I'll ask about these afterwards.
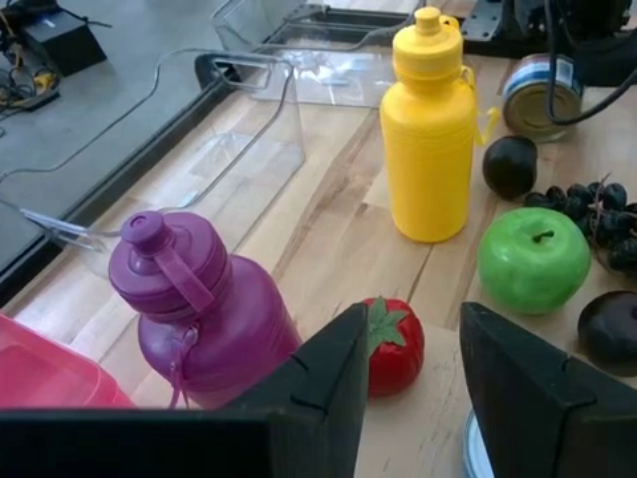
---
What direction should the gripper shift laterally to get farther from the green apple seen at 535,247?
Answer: left
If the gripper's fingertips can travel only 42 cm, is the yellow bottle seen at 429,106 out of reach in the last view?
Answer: No
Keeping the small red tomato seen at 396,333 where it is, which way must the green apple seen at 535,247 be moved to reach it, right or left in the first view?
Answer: left
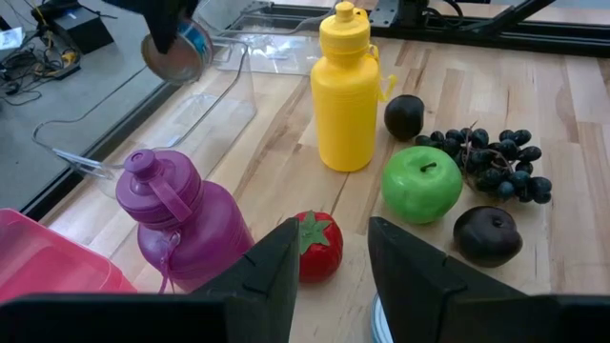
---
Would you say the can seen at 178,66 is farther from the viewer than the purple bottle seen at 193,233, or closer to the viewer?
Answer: farther
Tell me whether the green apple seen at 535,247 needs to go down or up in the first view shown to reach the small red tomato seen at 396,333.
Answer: down
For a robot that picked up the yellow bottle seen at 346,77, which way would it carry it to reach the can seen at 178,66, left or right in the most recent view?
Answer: left
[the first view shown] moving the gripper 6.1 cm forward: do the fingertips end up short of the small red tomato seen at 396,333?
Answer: Yes
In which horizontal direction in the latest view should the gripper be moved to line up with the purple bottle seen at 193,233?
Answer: left
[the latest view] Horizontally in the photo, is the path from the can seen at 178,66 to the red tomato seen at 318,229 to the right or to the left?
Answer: right
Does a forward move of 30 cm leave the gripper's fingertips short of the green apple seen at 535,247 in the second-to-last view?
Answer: No
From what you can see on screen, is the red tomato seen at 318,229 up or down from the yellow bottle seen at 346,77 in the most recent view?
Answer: down
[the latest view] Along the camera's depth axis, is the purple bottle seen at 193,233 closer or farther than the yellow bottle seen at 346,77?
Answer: closer
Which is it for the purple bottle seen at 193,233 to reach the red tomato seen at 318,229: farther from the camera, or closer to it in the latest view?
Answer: farther
